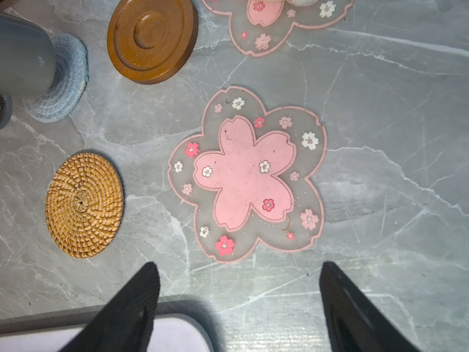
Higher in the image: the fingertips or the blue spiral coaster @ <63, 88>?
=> The blue spiral coaster @ <63, 88> is higher in the image.
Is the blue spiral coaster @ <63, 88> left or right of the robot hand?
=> Compared with the jaws, the blue spiral coaster @ <63, 88> is off to the left.
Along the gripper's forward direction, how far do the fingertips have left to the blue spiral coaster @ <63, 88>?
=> In the gripper's forward direction, the gap from the tips to the blue spiral coaster @ <63, 88> measures 212 millimeters.
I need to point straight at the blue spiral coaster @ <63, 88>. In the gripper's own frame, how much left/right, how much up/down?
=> The alignment correction needed for the blue spiral coaster @ <63, 88> in the gripper's frame is 218 millimeters left and 23 millimeters up.
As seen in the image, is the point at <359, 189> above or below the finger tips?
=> In the image, the point at <359, 189> is above the finger tips.
